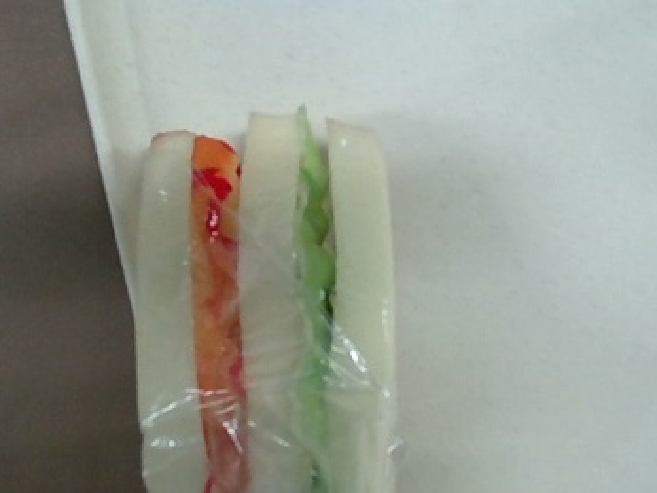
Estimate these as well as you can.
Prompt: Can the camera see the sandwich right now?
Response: yes

